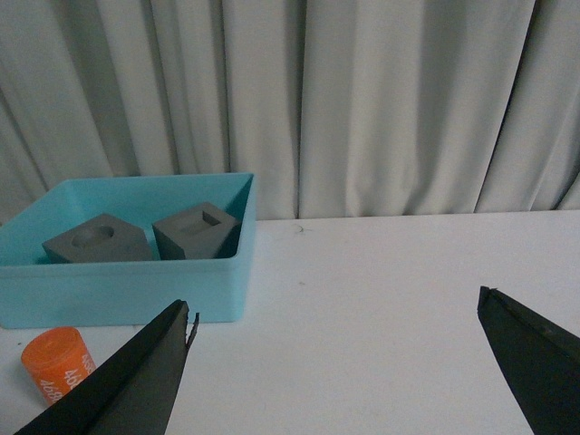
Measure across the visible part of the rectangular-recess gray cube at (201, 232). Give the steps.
Physical size: about 12.0 cm
Endpoints: (158, 250), (236, 219)
Size in pixels = sqrt((236 - 158)^2 + (250 - 219)^2) = 84 px
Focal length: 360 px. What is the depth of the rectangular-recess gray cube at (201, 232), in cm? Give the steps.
Depth = focal length * physical size / size in pixels = 360 * 12.0 / 84 = 51.4 cm
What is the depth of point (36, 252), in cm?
50.9
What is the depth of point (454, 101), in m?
0.524
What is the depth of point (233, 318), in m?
0.440
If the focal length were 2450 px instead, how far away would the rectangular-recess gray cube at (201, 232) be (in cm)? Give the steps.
Depth = focal length * physical size / size in pixels = 2450 * 12.0 / 84 = 350.0 cm
